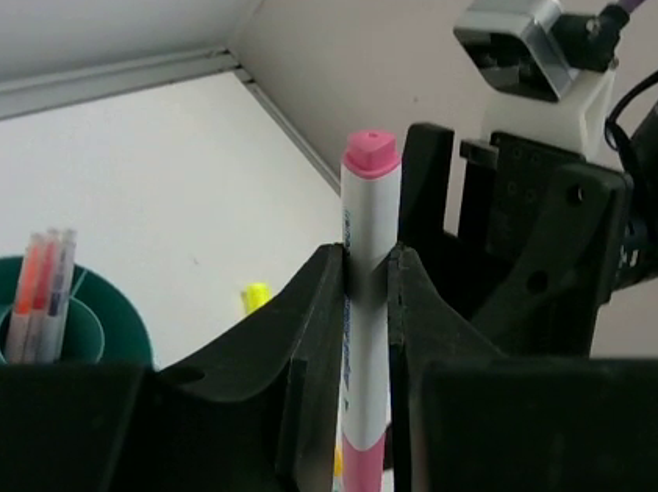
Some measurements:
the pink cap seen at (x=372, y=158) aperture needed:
1cm
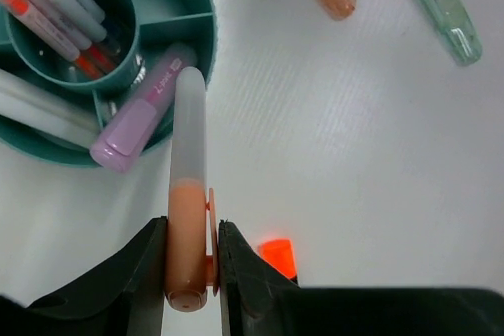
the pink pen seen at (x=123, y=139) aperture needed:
2cm
